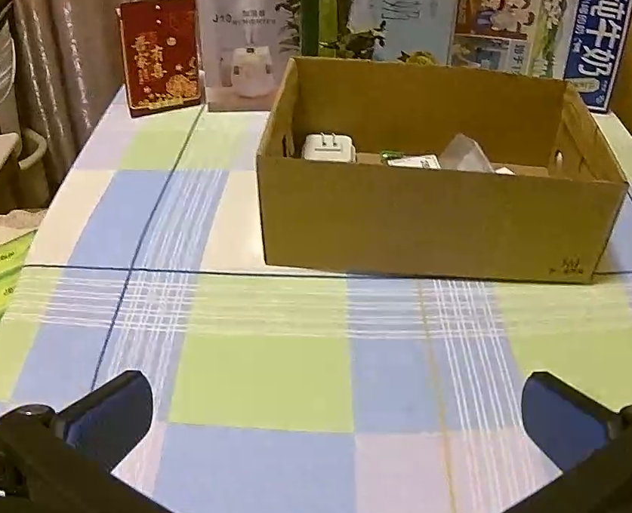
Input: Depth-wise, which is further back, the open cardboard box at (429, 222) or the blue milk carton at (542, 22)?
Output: The more distant is the blue milk carton.
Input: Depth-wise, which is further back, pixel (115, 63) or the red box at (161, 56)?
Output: The more distant is pixel (115, 63).
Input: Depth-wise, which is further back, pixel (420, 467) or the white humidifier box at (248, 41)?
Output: The more distant is the white humidifier box at (248, 41).
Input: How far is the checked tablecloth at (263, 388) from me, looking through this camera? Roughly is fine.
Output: Around 453 millimetres.
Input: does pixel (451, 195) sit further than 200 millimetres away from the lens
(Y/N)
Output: Y
